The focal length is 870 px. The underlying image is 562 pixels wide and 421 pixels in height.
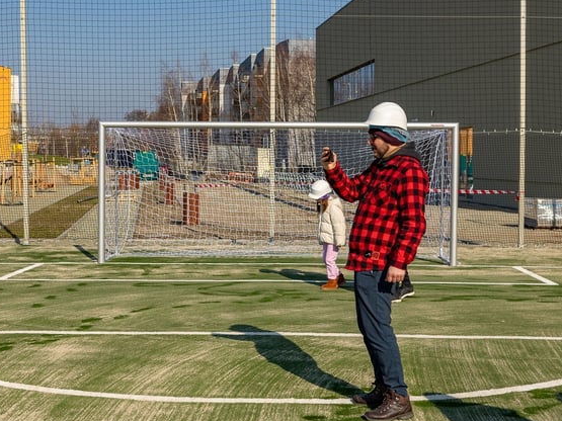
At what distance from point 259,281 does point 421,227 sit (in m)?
7.16

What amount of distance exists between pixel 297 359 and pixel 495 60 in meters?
24.6

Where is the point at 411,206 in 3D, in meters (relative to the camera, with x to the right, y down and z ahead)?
(0.80, -0.02, 5.32)

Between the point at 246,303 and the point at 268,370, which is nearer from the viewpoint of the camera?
the point at 268,370

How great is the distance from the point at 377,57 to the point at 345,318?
3131 cm

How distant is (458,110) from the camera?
33676 mm

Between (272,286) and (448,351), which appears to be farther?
(272,286)

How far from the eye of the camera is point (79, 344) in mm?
7888

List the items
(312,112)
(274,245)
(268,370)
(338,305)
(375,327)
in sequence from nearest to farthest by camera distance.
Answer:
(375,327)
(268,370)
(338,305)
(274,245)
(312,112)

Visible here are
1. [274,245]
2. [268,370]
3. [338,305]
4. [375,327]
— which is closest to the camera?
[375,327]

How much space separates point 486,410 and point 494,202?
2663cm

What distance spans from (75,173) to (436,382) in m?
42.7

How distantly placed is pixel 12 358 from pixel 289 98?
140ft

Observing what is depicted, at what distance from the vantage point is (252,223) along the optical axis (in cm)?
1907

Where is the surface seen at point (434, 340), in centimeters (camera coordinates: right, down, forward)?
(142, 120, 803)

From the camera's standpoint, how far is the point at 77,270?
44.2 feet

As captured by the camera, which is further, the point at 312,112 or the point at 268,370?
the point at 312,112

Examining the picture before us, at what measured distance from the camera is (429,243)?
17.6 meters

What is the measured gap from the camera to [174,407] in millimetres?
5891

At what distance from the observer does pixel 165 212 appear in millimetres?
20190

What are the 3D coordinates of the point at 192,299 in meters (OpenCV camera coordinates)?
(-1.08, 1.09, 10.68)

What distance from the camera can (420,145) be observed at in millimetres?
17476

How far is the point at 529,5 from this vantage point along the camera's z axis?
27897 mm
